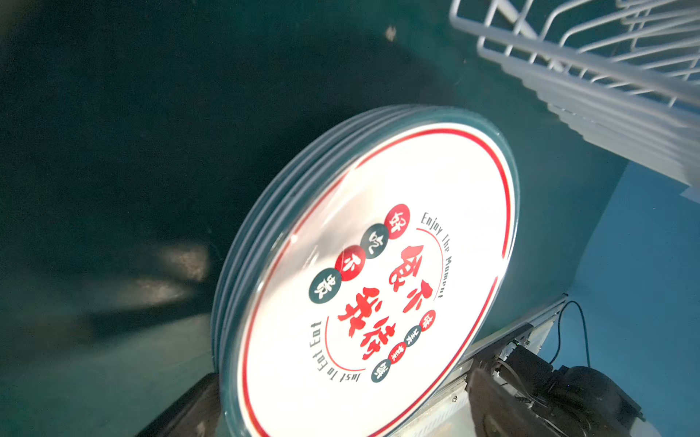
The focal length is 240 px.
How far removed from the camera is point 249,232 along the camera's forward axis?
0.280 ft

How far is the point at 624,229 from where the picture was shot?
19.92 inches

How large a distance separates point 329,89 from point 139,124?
0.070 meters

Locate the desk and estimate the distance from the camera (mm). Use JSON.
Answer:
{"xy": [113, 113], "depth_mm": 74}

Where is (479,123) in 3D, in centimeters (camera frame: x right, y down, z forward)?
(6.5, -5.0, 11.8)

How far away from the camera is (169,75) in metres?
0.078

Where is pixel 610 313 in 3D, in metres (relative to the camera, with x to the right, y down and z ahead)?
(0.581, 0.161, 0.536)

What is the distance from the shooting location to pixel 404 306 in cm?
16.7

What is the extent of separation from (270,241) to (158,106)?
0.055 meters

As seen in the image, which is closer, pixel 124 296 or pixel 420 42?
pixel 124 296

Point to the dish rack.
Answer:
[591, 109]

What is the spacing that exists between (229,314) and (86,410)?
85 millimetres

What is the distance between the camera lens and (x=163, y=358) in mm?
113

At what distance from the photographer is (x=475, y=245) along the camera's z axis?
0.581ft

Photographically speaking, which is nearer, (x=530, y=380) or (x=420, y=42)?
(x=420, y=42)

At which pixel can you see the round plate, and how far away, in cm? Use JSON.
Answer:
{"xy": [378, 287], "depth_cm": 14.7}

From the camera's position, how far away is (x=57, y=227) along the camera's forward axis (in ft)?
0.254

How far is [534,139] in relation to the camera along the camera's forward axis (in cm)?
22.4

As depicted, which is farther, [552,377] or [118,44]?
[552,377]

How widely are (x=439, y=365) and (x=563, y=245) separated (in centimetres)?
37.0
